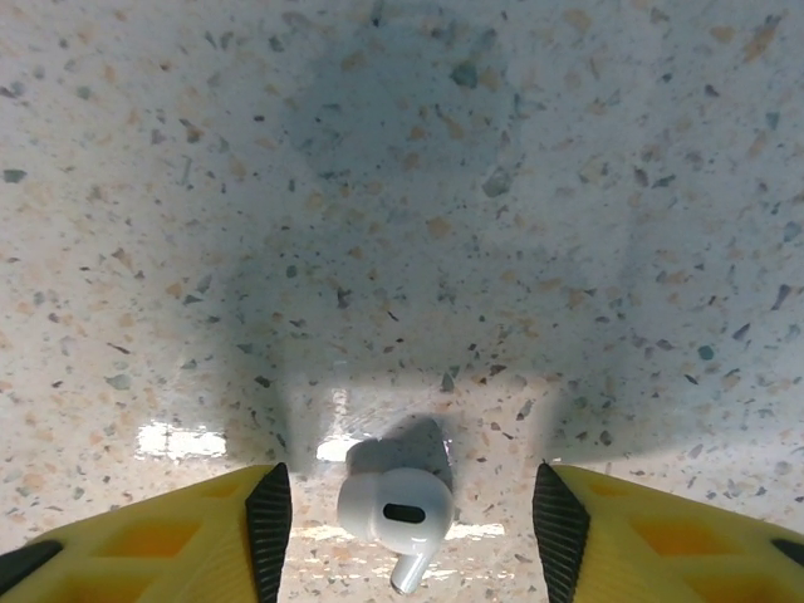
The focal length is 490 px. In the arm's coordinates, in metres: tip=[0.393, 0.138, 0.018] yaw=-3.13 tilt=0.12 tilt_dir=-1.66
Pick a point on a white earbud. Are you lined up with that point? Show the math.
White earbud: pixel (393, 506)
Where the gripper would land: (411, 489)
Error right in the picture ≈ -0.003 m
Error up in the picture ≈ -0.001 m
Picture right, in the arm's axes = (cos(yaw), sin(yaw)) = (cos(-3.13), sin(-3.13)) = (-1.000, -0.012)
Picture up, in the arm's axes = (-sin(yaw), cos(yaw)) = (0.012, -1.000)
Move = error right * picture right + error up * picture up = -0.003 * (-1.000, -0.012) + (-0.001) * (0.012, -1.000) = (0.003, 0.001) m
Goal = tip + move = (0.393, 0.138) + (0.003, 0.001) = (0.396, 0.139) m
Distance to move = sqrt(0.003^2 + 0.001^2) = 0.003 m
Lined up (within 0.02 m)? 0.003 < 0.02, so yes
